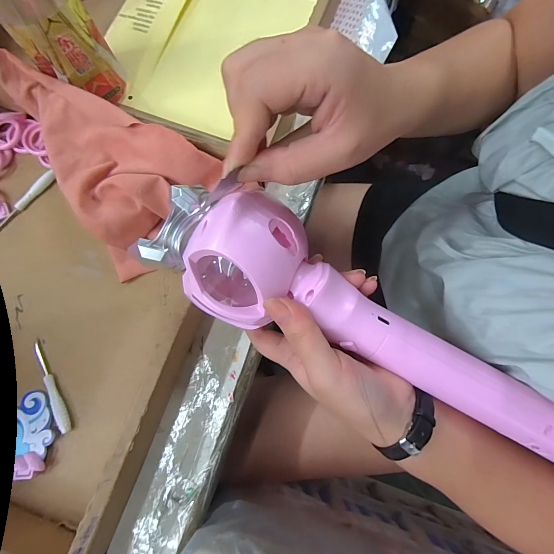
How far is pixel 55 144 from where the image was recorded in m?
0.290

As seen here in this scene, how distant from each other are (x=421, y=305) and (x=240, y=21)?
402mm

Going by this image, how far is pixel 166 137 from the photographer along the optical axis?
26.8cm

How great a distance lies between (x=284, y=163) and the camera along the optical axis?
16.8 cm

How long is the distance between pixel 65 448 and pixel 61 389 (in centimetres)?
4.9

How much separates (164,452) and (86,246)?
0.206 m

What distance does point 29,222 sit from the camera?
1.044ft

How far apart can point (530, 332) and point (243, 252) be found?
187 millimetres

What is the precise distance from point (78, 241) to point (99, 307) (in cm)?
7.0

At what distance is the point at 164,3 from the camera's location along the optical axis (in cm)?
37.3

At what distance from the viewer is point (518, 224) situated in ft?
0.792

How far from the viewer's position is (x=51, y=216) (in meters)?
0.319

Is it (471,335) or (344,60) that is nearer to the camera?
(344,60)

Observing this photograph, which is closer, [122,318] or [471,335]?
[471,335]

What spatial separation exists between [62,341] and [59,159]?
0.165m

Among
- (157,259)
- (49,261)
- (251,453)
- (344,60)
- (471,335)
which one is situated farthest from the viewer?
(251,453)

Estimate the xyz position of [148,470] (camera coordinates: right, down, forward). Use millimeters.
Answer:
(-110, 165, 272)

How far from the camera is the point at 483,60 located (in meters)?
0.251

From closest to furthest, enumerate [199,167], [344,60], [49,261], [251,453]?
[344,60], [199,167], [49,261], [251,453]

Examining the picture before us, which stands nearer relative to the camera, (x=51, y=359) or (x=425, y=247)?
(x=51, y=359)

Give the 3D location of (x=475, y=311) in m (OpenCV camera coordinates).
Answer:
(0.143, 0.025, 0.229)

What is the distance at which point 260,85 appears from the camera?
0.472ft

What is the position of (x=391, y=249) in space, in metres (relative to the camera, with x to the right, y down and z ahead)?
(0.145, -0.035, 0.401)
